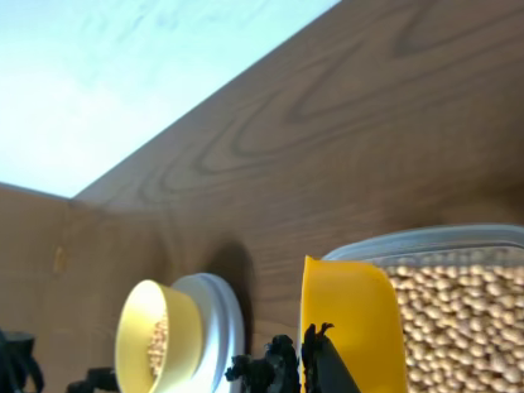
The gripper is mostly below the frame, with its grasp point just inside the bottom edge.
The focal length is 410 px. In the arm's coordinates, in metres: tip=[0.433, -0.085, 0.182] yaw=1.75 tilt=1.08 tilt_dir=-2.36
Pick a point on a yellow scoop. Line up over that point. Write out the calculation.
Yellow scoop: pixel (344, 302)
Going straight down, the gripper lands at: (519, 385)
Gap right in the image ≈ 0.003 m
Gap up in the image ≈ 0.020 m
Image right, in the arm's axes = (cos(yaw), sin(yaw)) = (cos(1.75), sin(1.75)) = (-0.178, 0.984)
Image up, in the arm's axes = (-sin(yaw), cos(yaw)) = (-0.984, -0.178)
Move = gap right × image right + gap up × image up = 0.003 × (-0.178, 0.984) + 0.020 × (-0.984, -0.178) = (-0.020, -0.001) m
New position = tip + move = (0.433, -0.085) + (-0.020, -0.001) = (0.413, -0.086) m
Length of the move = √((-0.020)² + (-0.001)²) = 0.02002 m
Lined up to begin with (within 0.02 m)? 0.02002 ≥ 0.02, so no
